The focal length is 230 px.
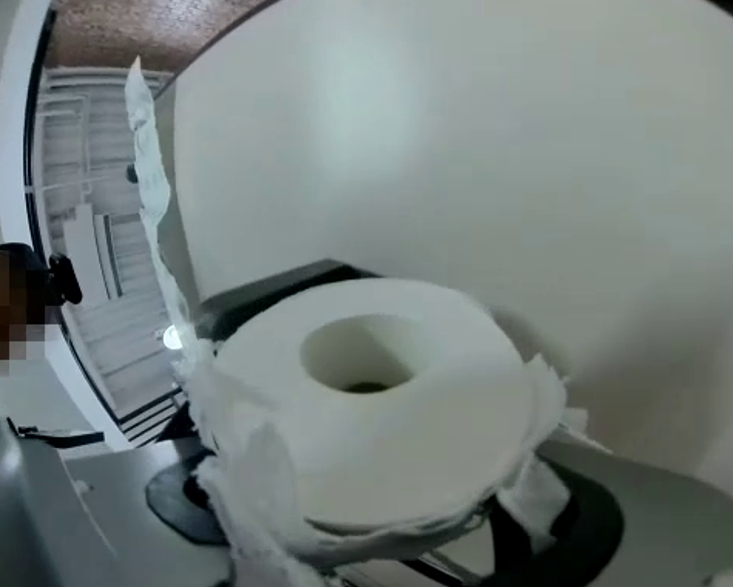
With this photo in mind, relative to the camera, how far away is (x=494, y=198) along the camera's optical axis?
98mm

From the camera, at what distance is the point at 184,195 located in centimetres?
29.9

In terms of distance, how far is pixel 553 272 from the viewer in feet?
0.302

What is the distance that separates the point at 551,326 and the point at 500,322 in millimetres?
27

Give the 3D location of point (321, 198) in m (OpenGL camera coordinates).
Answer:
(-0.031, 0.066, -0.154)

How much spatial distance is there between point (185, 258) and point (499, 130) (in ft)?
1.603

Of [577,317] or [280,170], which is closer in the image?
[577,317]

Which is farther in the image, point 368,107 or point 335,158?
point 335,158

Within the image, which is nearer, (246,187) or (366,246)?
(366,246)

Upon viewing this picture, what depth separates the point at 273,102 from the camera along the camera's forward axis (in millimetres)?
148

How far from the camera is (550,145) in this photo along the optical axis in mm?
76

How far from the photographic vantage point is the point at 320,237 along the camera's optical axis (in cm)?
16.7

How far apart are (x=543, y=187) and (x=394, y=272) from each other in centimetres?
9.2

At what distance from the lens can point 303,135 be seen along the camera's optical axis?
144 millimetres

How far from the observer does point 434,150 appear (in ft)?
0.347

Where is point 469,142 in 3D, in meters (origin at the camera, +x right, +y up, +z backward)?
(0.048, 0.072, -0.095)

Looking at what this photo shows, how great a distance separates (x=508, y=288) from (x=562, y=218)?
0.139 feet

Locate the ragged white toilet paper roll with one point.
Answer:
[414,436]
